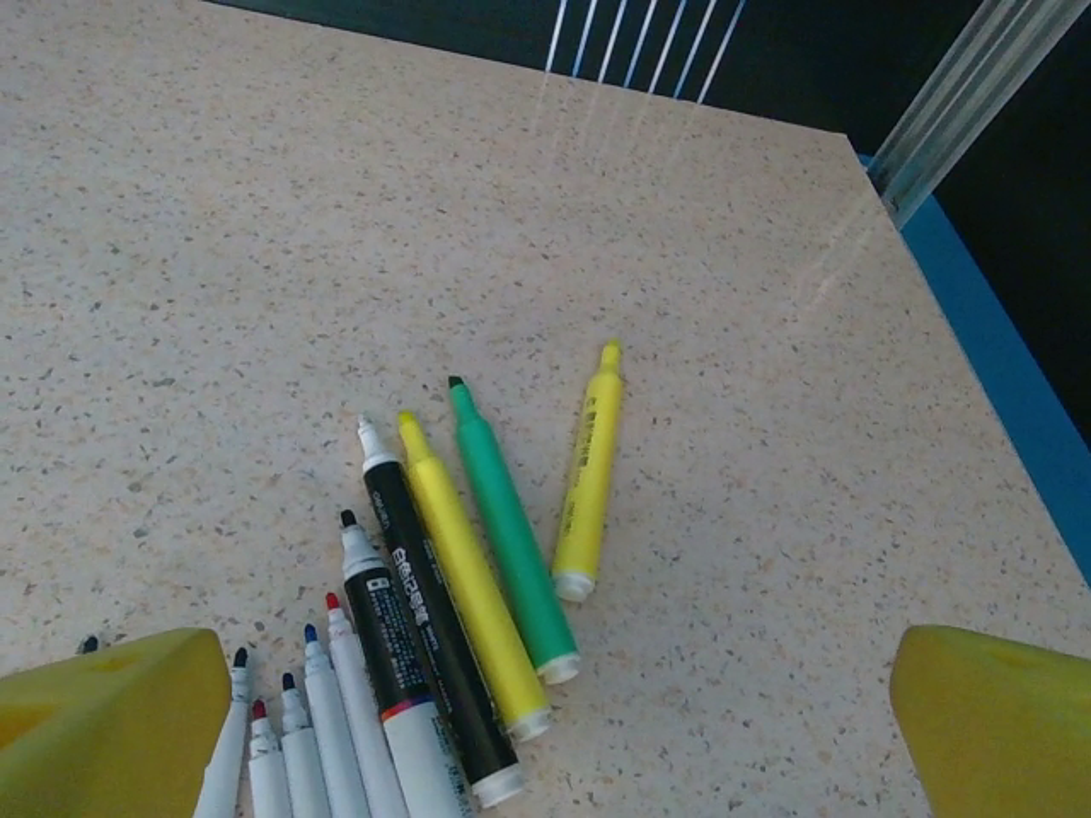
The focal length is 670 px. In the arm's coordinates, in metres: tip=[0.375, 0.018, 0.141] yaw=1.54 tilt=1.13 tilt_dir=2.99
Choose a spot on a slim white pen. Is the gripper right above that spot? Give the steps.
Slim white pen: at (300, 745)
Where the gripper would land: (454, 792)
Gap right in the picture ≈ -0.043 m
Gap up in the picture ≈ 0.011 m
Picture right, in the arm's axes = (cos(yaw), sin(yaw)) = (cos(1.54), sin(1.54)) = (0.031, 1.000)
Picture up, in the arm's axes = (-sin(yaw), cos(yaw)) = (-1.000, 0.031)
Move = gap right * picture right + gap up * picture up = -0.043 * (0.031, 1.000) + 0.011 * (-1.000, 0.031) = (-0.012, -0.043) m
New position = tip + move = (0.375, 0.018) + (-0.012, -0.043) = (0.363, -0.025) m
Length of the move = sqrt((-0.012)^2 + (-0.043)^2) = 0.045 m
Lined up (within 0.02 m)? 0.045 >= 0.02, so no
